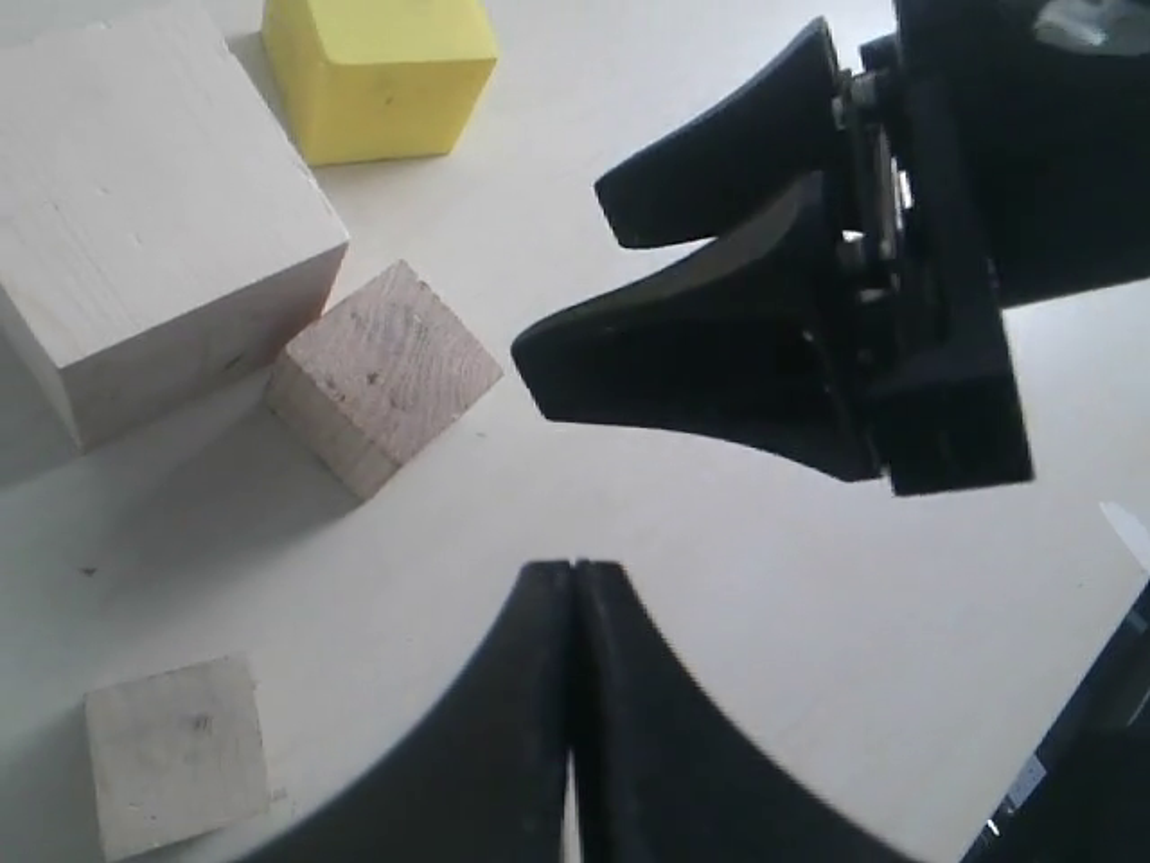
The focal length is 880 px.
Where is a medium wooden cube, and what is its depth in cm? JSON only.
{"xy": [173, 241], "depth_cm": 22.1}
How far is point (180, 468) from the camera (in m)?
0.281
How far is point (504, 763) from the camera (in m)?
0.071
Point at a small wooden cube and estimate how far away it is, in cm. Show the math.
Position in the image: (389, 367)
Opposite edges: (306, 441), (450, 311)
Size in the image = √((450 − 306)² + (441 − 311)²) = 194 px
True size ≈ 6.4 cm
Distance = focal length × true size ÷ size in the image = 880 × 6.4 ÷ 194 = 29.0 cm
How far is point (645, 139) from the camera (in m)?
0.403
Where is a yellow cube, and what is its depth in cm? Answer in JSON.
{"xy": [381, 80], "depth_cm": 29.5}
